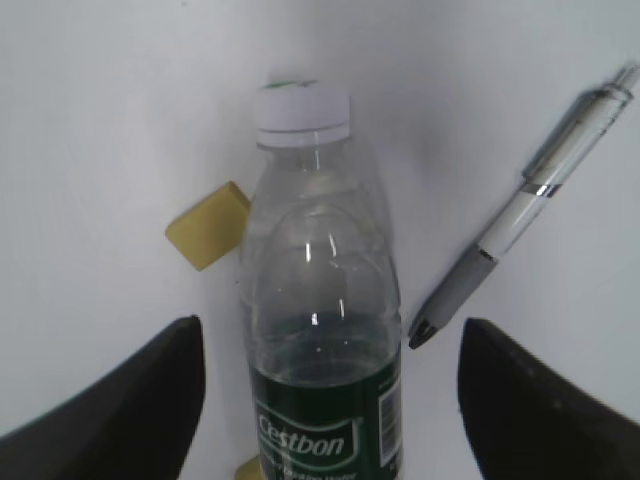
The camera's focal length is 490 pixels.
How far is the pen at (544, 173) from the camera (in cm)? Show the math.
True size ~ 14.1 cm
Endpoints: (410, 340), (633, 63)
Size in pixels = sqrt((633 - 410)**2 + (340 - 63)**2) = 356 px
Depth = focal length * true size / size in pixels = 490 * 14.1 / 356 = 19.4 cm
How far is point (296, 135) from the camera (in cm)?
18.8
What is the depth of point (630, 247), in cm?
21.5
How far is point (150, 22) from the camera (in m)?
0.172
